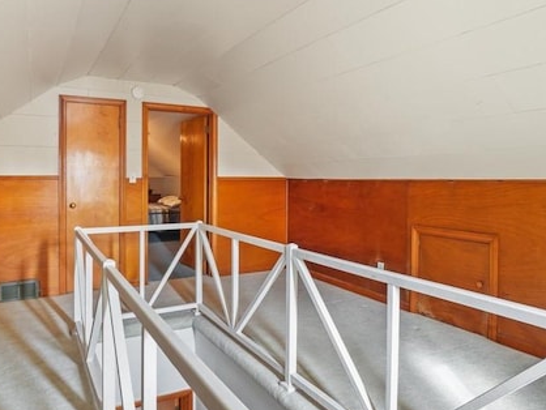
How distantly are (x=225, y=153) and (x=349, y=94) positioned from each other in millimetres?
2031

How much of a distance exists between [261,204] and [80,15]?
2936 millimetres

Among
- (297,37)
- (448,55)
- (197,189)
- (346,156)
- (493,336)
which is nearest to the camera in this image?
(448,55)

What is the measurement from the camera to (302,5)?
85.8 inches

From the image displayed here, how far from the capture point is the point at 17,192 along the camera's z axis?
3612 mm

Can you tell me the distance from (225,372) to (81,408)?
41.7 inches

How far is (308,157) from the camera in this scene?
4043mm

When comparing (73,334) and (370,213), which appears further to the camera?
(370,213)

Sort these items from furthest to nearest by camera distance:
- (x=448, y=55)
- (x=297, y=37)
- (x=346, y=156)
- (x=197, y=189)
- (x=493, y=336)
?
1. (x=197, y=189)
2. (x=346, y=156)
3. (x=493, y=336)
4. (x=297, y=37)
5. (x=448, y=55)

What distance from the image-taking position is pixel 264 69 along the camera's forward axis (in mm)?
3038

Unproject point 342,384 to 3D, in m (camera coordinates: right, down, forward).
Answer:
(0.37, 0.97, 2.27)

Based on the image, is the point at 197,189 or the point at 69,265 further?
the point at 197,189

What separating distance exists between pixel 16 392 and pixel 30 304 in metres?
1.58

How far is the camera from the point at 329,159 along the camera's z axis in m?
3.84

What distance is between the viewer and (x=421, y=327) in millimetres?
3169

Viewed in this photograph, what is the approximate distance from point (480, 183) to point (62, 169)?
3.54 meters

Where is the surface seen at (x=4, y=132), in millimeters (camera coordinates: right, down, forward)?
(-2378, -643, 3530)

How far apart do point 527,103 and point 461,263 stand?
1413mm

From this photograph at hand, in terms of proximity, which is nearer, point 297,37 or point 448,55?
point 448,55

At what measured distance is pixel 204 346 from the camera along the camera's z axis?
3120 millimetres

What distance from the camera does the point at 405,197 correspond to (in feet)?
11.6

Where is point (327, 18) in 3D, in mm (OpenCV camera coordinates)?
(287, -1001, 2211)

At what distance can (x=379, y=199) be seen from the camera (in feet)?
12.3
